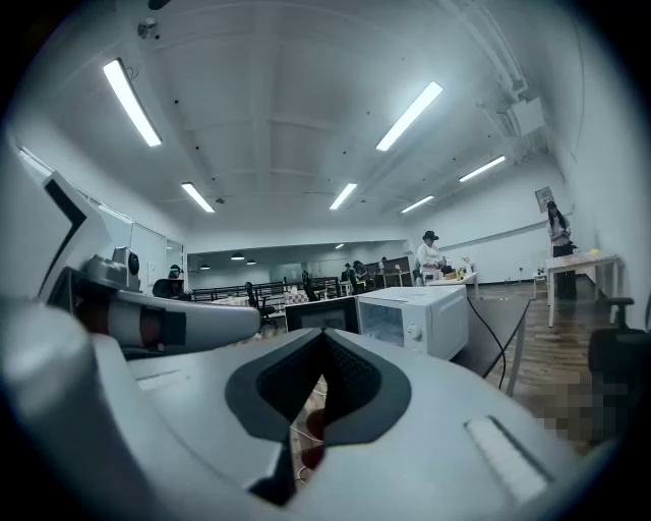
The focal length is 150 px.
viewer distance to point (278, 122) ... 2.1 metres
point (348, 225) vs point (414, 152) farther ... point (348, 225)
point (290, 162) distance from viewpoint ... 3.2 metres
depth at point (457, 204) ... 4.1 metres
